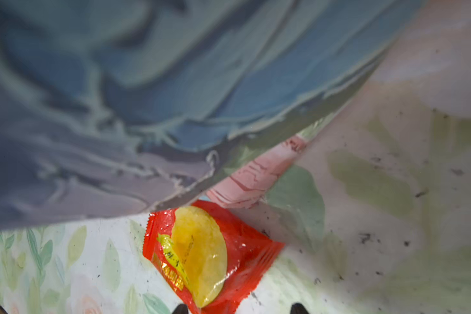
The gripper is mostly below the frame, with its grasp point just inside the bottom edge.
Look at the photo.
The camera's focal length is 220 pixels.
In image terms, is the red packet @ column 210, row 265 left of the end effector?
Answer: yes
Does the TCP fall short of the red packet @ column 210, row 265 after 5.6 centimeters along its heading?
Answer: no
